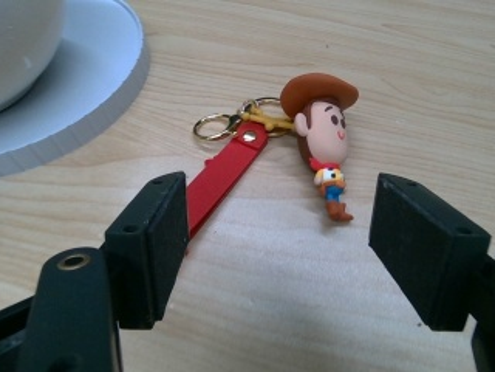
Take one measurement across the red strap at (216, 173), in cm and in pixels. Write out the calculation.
Real size: about 1.8 cm
Edges: (205, 165), (232, 186)
Size in pixels = sqrt((232 - 205)^2 + (186 - 165)^2) = 34 px
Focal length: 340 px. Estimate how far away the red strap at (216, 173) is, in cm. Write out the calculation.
Depth = focal length * real size / size in pixels = 340 * 1.8 / 34 = 18.0 cm
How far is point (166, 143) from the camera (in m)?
0.18
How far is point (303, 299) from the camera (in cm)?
14.0
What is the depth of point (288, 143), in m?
0.18
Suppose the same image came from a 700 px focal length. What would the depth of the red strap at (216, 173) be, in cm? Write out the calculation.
Depth = focal length * real size / size in pixels = 700 * 1.8 / 34 = 37.1 cm
